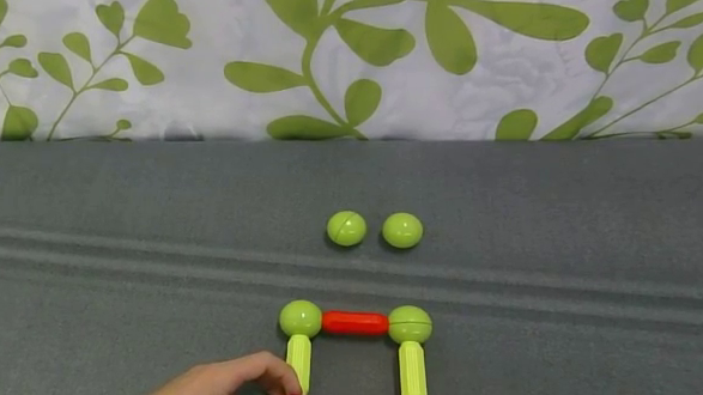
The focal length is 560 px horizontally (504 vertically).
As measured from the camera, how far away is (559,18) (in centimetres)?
50.8

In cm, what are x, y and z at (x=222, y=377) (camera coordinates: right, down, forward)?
(-8.6, 13.2, 36.0)

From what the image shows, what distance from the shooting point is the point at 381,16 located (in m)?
0.507

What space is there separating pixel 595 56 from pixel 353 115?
22.4cm

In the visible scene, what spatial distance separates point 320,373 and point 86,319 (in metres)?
0.208

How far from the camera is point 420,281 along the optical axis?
50.5cm

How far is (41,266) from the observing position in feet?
1.590

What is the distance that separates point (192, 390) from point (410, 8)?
15.12 inches

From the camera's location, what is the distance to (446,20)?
0.511 m

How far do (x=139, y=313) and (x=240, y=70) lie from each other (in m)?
0.276

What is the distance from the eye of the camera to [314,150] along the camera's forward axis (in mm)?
608

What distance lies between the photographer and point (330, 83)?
1.874 feet

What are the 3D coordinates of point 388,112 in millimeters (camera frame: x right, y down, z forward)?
(36, -97, 603)

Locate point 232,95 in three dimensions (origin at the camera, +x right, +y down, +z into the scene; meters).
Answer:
(-0.124, -0.117, 0.574)

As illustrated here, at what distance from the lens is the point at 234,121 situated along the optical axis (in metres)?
0.606

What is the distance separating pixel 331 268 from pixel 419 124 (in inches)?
8.32

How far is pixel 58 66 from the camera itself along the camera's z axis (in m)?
0.526

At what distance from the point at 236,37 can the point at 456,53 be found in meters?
0.203
